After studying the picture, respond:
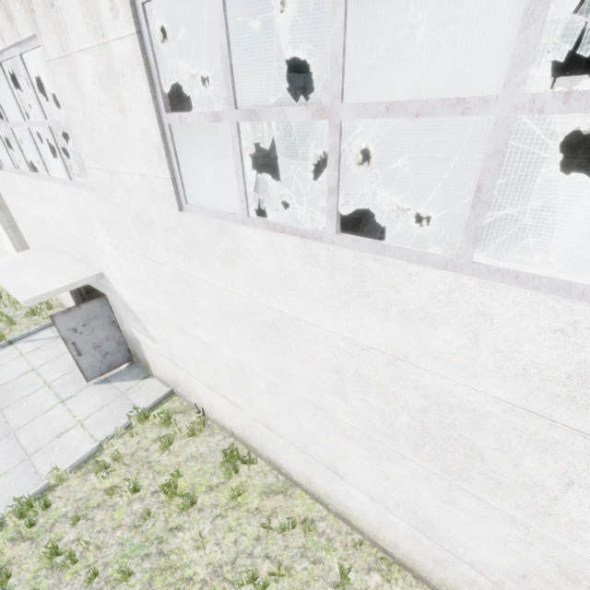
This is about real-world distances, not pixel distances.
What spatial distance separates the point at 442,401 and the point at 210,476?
497 cm

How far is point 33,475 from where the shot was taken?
587cm

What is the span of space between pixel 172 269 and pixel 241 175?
7.56 feet

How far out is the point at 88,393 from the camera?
299 inches

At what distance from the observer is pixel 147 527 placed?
5.05 metres

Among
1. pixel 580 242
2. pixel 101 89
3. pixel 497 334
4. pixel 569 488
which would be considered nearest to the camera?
pixel 497 334

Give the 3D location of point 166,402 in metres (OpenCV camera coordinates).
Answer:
(-3.17, 2.65, 7.27)

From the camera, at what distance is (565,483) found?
2350mm

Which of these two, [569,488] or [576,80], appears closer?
[569,488]

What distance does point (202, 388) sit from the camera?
20.4ft

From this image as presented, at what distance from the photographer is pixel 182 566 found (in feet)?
15.1

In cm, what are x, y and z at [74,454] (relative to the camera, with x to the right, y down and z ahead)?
(-465, 335, 621)

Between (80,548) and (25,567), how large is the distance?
2.73 feet

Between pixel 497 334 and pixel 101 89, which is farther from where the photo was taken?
pixel 101 89

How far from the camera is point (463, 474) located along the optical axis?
2947 millimetres

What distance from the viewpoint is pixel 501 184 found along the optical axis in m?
14.7

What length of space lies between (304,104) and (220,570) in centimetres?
2176

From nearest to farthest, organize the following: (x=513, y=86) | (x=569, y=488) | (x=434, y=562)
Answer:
(x=513, y=86) → (x=569, y=488) → (x=434, y=562)

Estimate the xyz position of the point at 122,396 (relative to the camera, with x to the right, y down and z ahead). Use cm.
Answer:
(-437, 258, 746)

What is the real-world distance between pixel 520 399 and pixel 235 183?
16320mm

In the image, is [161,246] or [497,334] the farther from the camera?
[161,246]

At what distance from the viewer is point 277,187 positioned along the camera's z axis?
19.0 metres

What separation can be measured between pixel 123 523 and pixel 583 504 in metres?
6.38
